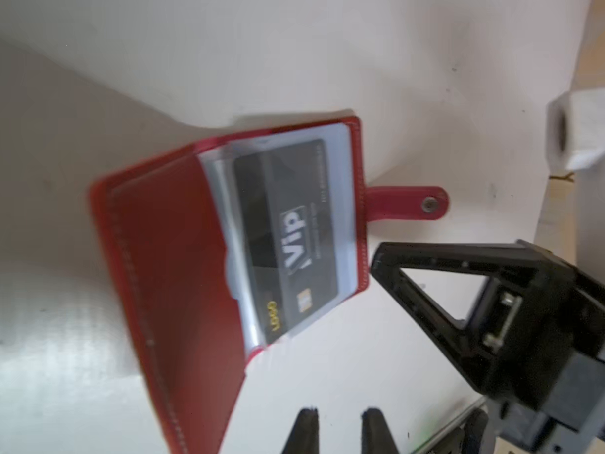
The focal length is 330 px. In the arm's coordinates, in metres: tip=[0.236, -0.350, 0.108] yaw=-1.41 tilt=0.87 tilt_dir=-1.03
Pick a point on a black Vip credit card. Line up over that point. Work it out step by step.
Black Vip credit card: pixel (282, 175)
Where the gripper would land: (224, 346)
Offset right in the picture: about 0.035 m
Offset up in the picture: about 0.066 m
Picture right, in the arm's axes = (cos(yaw), sin(yaw)) = (cos(-1.41), sin(-1.41)) = (0.160, -0.987)
Picture up, in the arm's axes = (-sin(yaw), cos(yaw)) = (0.987, 0.160)
Move = offset right * picture right + offset up * picture up = 0.035 * (0.160, -0.987) + 0.066 * (0.987, 0.160) = (0.071, -0.024) m
New position = tip + move = (0.236, -0.350) + (0.071, -0.024) = (0.307, -0.374) m
Distance to move = sqrt(0.071^2 + (-0.024)^2) = 0.075 m
Lined up before the move (within 0.02 m)? 0.075 >= 0.02, so no
